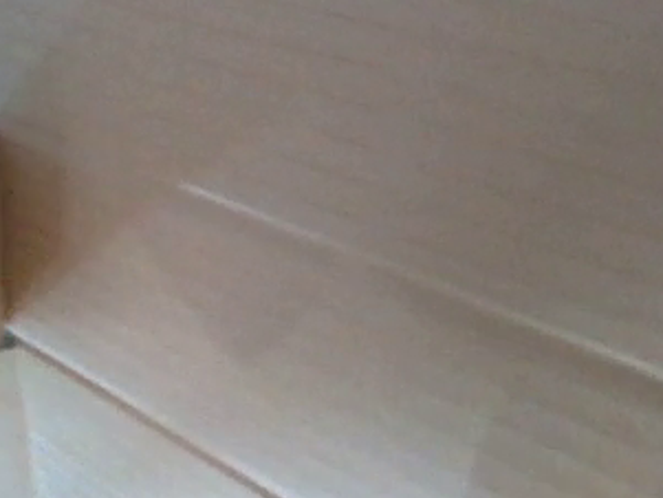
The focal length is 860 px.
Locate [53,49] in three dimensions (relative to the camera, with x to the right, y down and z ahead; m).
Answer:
(-0.040, -0.028, 0.123)

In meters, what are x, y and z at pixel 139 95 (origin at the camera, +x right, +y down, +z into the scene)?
(-0.026, -0.020, 0.115)

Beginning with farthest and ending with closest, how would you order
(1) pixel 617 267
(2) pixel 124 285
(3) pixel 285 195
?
1. (2) pixel 124 285
2. (3) pixel 285 195
3. (1) pixel 617 267

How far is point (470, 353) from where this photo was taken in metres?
0.096

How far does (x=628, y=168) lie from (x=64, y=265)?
0.304ft

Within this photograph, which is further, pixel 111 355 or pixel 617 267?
pixel 111 355

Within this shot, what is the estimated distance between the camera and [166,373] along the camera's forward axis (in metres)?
0.131

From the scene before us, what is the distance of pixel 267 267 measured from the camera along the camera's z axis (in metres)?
0.110

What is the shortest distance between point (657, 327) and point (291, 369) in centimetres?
4.9

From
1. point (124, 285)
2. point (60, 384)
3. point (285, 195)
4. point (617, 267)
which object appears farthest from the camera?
point (60, 384)

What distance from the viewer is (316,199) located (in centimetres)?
10.2

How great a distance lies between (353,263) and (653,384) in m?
0.036

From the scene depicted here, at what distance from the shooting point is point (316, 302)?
10.7 centimetres

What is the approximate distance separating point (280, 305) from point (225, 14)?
0.120 feet

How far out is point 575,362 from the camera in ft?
0.289

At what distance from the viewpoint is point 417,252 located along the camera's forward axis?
0.096 metres

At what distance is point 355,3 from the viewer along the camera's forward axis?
0.091 metres

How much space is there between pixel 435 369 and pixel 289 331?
0.071 ft

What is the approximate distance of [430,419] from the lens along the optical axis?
10.2 centimetres

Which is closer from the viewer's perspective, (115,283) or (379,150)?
(379,150)

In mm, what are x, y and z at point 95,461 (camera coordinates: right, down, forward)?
(-43, 38, 152)
